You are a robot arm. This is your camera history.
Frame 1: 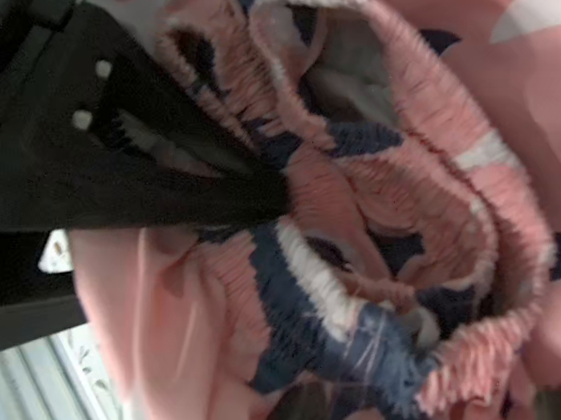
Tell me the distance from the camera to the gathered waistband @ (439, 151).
In camera coordinates, the gathered waistband @ (439, 151) has a depth of 14.7 centimeters.
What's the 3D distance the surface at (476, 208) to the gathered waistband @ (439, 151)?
The 3D distance between the surface at (476, 208) and the gathered waistband @ (439, 151) comes to 1.8 centimeters.
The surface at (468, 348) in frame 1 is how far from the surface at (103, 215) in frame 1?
distance from the surface at (103, 215) in frame 1 to the surface at (468, 348) in frame 1 is roughly 9.8 centimeters
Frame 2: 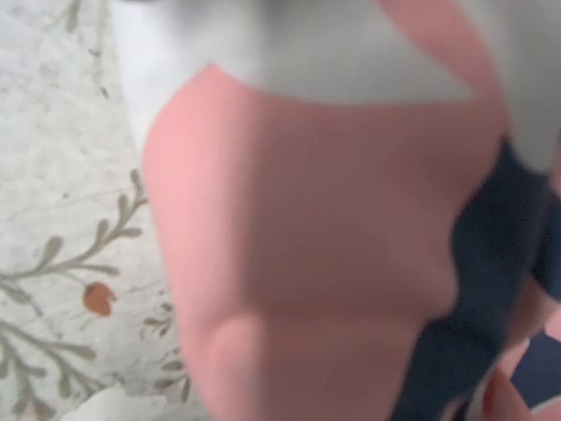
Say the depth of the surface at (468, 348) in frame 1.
From the lens, the surface at (468, 348) in frame 1 is about 13.8 centimeters away.
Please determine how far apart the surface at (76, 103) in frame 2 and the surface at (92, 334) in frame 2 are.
The distance from the surface at (76, 103) in frame 2 to the surface at (92, 334) in frame 2 is 4.6 centimeters.
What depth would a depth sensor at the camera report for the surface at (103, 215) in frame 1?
The photo places the surface at (103, 215) in frame 1 at a depth of 15.7 centimeters.
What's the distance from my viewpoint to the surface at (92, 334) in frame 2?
The surface at (92, 334) in frame 2 lies at roughly 10.2 centimeters from the camera.
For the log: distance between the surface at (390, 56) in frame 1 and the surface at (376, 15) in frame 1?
The distance separating the surface at (390, 56) in frame 1 and the surface at (376, 15) in frame 1 is roughly 1.1 centimeters.
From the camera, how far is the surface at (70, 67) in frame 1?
From the look of it, the surface at (70, 67) in frame 1 is 16.0 centimeters from the camera.
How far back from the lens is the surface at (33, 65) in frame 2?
The surface at (33, 65) in frame 2 sits 8.8 centimeters from the camera.
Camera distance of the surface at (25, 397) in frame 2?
The depth of the surface at (25, 397) in frame 2 is 10.1 centimeters.
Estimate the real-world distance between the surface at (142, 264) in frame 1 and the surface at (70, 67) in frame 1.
The actual distance between the surface at (142, 264) in frame 1 and the surface at (70, 67) in frame 1 is close to 5.4 centimeters.
